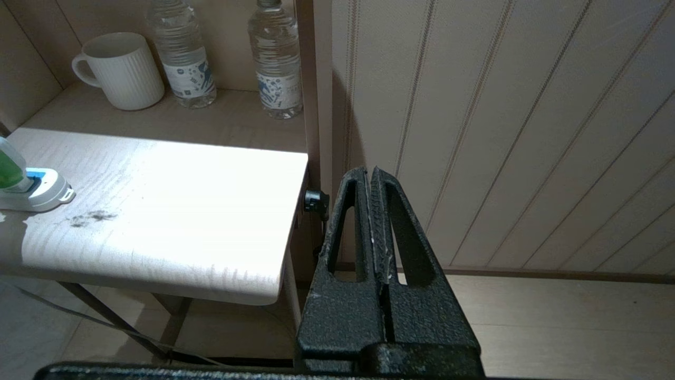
### Give me the depth of the point at (117, 283). Answer in m. Number only.
0.413

### how much further is the point at (503, 303) than the point at (66, 106) from the cam
Answer in m. Number only.
0.500

### How far away from the viewer does the point at (74, 168) sit? Answer in m. Number only.
0.481

### I'd like the distance from the camera to the point at (532, 265). Answer in m. Number only.
1.031

### camera distance: the point at (247, 334) less than the point at (237, 109)? True or false?
False

